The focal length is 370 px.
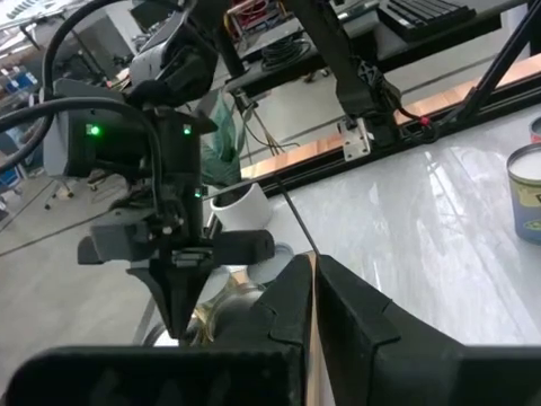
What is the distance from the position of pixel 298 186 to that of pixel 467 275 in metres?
0.385

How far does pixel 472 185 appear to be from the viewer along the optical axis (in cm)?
52.0

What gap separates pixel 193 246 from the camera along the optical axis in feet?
1.093

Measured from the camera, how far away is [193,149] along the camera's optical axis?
34.2 centimetres

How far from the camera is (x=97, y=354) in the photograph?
35 millimetres

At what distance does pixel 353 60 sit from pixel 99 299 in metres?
2.549

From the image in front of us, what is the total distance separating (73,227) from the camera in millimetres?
3931

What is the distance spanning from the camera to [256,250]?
0.994 ft

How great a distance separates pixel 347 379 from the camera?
0.070 metres

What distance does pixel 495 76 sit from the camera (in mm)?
576

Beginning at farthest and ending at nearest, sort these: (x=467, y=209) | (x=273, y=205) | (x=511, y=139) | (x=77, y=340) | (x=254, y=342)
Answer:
(x=77, y=340)
(x=273, y=205)
(x=511, y=139)
(x=467, y=209)
(x=254, y=342)

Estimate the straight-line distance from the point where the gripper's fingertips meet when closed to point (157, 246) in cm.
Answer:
23.4

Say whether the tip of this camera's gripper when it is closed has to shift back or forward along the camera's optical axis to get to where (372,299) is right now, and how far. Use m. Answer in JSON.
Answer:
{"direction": "back", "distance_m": 0.035}

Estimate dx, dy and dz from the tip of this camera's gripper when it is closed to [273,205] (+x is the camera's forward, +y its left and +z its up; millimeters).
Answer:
(616, 7, 14)

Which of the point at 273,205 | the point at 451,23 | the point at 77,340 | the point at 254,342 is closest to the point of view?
the point at 254,342

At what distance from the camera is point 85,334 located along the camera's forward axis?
2.309 m

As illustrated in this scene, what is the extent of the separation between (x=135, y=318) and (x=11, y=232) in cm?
362.4

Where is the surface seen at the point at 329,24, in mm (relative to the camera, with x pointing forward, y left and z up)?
(525, -85, 258)

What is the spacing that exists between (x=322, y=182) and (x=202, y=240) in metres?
0.418

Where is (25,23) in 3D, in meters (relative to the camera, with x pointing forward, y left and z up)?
(4.762, 3.166, 2.320)

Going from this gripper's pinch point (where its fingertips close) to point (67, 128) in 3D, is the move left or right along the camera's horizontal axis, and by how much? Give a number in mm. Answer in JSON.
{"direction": "left", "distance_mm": 163}

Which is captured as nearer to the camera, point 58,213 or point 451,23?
point 451,23

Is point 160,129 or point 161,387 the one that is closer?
point 161,387

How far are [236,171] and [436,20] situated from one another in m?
0.641

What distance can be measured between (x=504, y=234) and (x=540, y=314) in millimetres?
115

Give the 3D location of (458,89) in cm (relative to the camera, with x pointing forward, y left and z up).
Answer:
(72.0, -37.6, 22.7)

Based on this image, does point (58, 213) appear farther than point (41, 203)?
No
